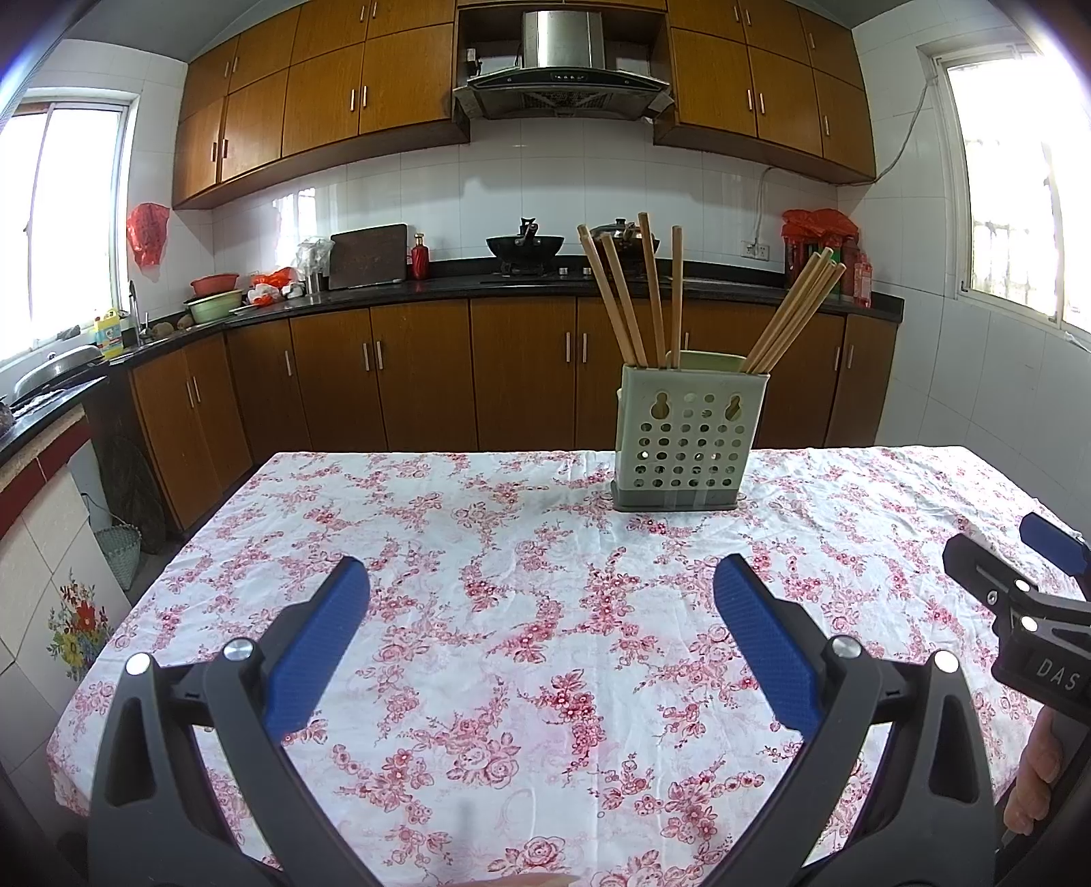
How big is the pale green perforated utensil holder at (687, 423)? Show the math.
Actual size ≈ 14.4 cm
Edges: (684, 510), (695, 351)
Size in pixels = √((695 - 684)² + (510 - 351)²) = 159 px
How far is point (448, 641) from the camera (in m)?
0.238
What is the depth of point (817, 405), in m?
1.449
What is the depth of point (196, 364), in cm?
115.5
